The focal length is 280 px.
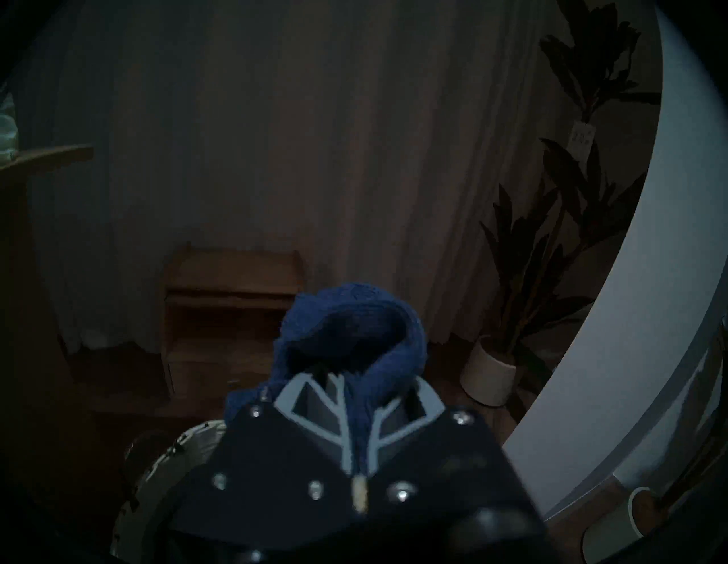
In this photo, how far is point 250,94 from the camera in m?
0.761

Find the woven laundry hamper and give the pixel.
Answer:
[189, 437]

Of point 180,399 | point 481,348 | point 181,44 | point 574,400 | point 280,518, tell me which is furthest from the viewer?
point 481,348

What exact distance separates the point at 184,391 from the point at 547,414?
3.309ft

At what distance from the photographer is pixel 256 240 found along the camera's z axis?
3.178ft

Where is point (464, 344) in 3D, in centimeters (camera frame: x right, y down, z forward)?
(54.3, 33.9, 140.6)

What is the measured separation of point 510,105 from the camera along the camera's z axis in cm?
94.0

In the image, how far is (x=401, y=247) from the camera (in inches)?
42.10

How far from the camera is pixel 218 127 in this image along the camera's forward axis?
777 mm

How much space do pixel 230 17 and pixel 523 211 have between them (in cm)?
129.6

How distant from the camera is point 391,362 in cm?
9.3

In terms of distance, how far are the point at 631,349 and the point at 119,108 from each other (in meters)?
1.384

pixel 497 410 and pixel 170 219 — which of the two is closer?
pixel 170 219

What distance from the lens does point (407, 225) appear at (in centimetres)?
103.6

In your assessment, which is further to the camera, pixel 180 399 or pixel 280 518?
pixel 180 399

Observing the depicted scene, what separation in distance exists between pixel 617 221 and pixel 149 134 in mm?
1428

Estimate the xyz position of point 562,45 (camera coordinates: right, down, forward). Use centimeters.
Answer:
(69.5, -80.4, 71.9)

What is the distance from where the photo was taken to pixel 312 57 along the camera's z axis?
75.6cm

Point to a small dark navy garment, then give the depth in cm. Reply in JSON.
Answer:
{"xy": [354, 315], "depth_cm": 10.2}
